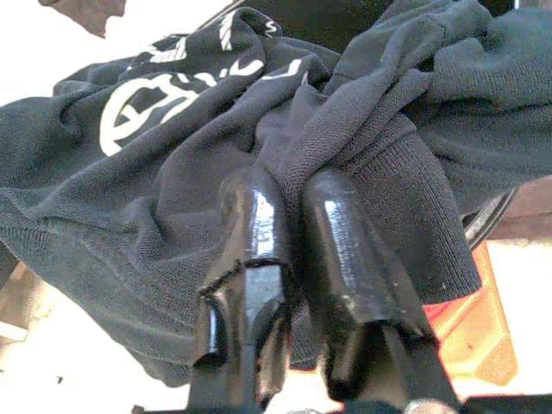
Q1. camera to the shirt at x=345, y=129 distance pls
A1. About 97 mm from the camera.

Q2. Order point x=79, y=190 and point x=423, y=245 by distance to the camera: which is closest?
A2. Should be point x=423, y=245.

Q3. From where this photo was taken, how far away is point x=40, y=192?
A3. I'd say 156 mm.

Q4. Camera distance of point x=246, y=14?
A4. Point x=246, y=14 sits about 224 mm away.

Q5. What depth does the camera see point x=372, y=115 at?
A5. Depth: 105 mm.

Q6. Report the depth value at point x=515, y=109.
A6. Roughly 119 mm from the viewpoint.

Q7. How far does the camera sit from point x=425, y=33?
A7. Its depth is about 124 mm.

